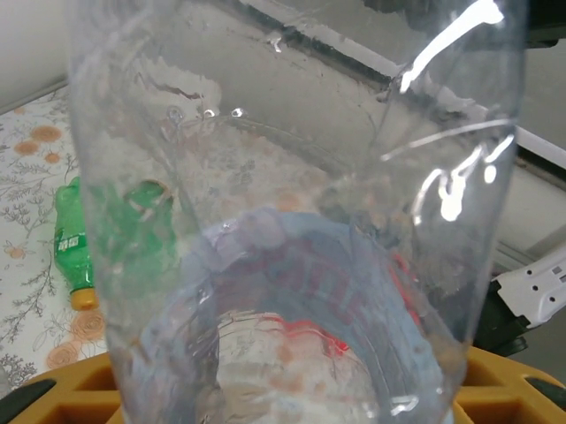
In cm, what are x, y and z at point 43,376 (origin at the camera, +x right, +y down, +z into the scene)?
(-4.6, 3.2, 6.7)

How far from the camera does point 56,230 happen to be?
401mm

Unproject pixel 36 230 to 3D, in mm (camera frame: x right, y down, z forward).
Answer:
(-308, 23, 438)

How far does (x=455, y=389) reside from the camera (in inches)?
2.39

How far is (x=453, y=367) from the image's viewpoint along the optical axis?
7.3 centimetres

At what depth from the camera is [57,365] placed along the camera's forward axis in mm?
354

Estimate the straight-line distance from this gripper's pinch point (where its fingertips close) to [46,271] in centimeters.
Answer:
42.2

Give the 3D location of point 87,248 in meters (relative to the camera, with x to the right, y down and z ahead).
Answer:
(-0.219, 0.042, 0.396)

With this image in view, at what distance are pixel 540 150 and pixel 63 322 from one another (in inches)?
32.50

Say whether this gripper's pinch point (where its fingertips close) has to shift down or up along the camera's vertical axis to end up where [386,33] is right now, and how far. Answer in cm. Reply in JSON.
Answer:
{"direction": "up", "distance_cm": 35.7}

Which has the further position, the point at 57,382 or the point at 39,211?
the point at 39,211

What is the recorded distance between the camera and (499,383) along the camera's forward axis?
61 mm

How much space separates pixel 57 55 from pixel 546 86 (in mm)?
905

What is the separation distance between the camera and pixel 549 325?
0.628m

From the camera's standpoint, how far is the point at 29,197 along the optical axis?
0.463 meters

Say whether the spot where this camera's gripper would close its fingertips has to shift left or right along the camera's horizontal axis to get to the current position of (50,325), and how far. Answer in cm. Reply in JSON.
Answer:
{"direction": "left", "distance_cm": 25.1}

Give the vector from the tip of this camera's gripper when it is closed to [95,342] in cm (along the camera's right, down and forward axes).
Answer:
(-20.4, 10.8, 28.5)

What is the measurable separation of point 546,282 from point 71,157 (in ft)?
2.148

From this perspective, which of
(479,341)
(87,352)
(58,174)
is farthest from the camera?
(58,174)

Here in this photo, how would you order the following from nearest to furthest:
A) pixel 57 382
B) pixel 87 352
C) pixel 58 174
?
pixel 57 382 < pixel 87 352 < pixel 58 174

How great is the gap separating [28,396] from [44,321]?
0.390 metres

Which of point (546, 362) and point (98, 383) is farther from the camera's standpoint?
point (546, 362)

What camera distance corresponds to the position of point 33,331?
366 millimetres

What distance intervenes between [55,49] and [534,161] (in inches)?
37.32

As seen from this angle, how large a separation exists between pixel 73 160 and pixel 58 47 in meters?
0.274

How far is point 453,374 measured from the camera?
0.237 feet

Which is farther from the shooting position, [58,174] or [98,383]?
[58,174]
